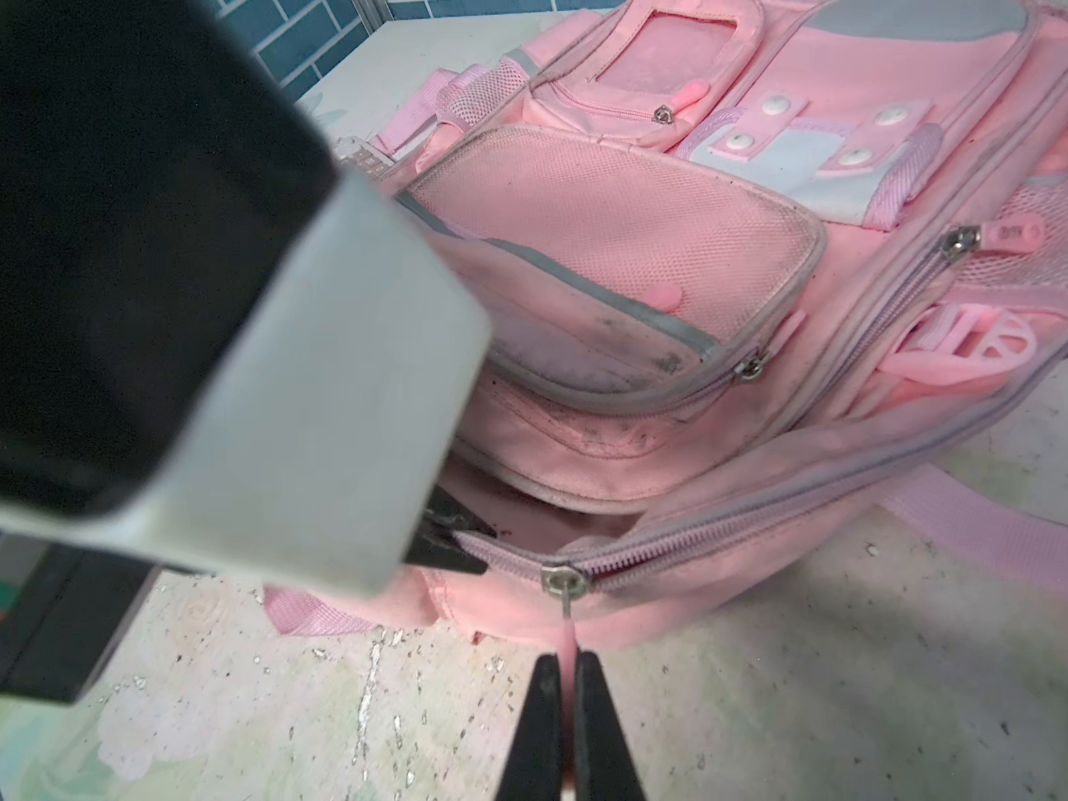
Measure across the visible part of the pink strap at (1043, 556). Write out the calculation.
Real span ~ 2.2 cm
Edges: (1034, 582), (1057, 524)
Span in pixels = sqrt((1057 - 1034)**2 + (582 - 524)**2) = 62 px
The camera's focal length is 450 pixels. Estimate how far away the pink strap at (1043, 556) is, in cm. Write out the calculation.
Depth = focal length * real span / span in pixels = 450 * 2.2 / 62 = 16.0 cm
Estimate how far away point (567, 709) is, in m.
0.08
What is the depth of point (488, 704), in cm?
18.6
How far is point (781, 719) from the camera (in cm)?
16.0
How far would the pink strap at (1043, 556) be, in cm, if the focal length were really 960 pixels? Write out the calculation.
Depth = focal length * real span / span in pixels = 960 * 2.2 / 62 = 34.1 cm
